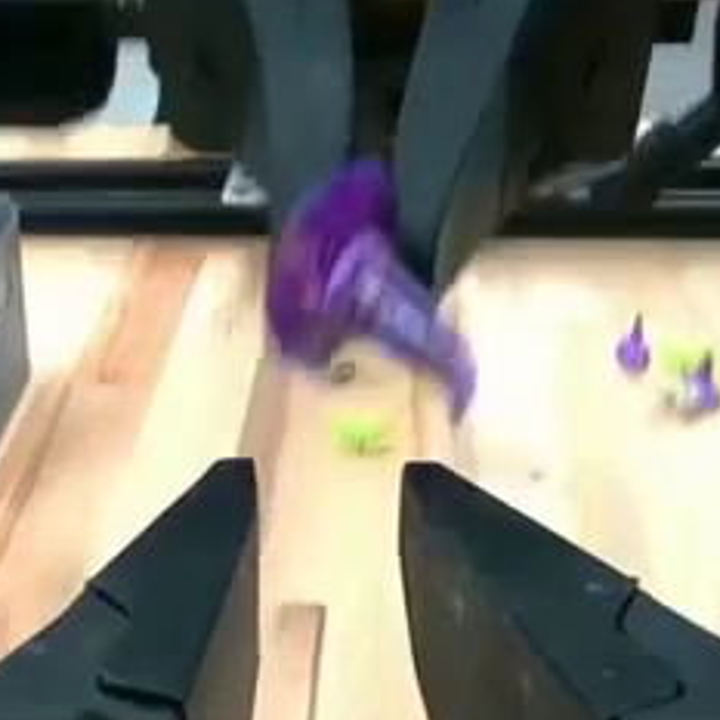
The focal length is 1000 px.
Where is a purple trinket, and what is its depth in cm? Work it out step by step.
Position in the image: (347, 301)
Endpoints: (277, 345), (420, 280)
Apparent size = √((420 − 277)² + (345 − 280)²) = 157 px
Physical size ≈ 1.5 cm
Distance = focal length × physical size ÷ apparent size = 1000 × 1.5 ÷ 157 = 9.6 cm
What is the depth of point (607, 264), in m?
0.529
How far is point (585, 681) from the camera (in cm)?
6.3
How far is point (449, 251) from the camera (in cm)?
10.4
